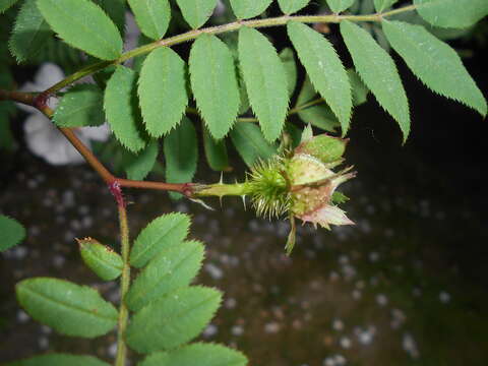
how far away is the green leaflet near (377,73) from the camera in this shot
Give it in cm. Approx. 13.7 centimeters.
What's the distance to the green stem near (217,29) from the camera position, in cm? Approx. 13.7 centimeters.
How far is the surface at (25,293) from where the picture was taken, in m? Approx. 0.118 meters.
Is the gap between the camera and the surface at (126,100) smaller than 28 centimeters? Yes.
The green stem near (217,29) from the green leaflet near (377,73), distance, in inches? Approx. 1.1 inches.
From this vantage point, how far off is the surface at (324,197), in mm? Approx. 130 millimeters.
